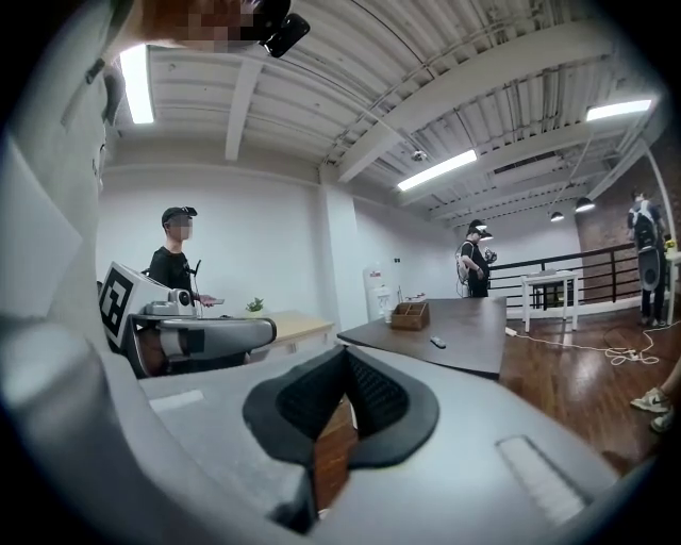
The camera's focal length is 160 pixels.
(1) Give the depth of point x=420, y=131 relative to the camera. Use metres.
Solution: roughly 1.739 metres
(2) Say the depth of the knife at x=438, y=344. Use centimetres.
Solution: roughly 59.2 centimetres
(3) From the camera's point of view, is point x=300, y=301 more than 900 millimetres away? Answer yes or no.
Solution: yes
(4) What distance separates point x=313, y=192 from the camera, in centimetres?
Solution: roughly 242.9 centimetres
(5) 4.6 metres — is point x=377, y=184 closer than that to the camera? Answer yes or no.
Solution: yes
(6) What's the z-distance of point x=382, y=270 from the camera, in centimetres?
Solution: roughly 269.8 centimetres
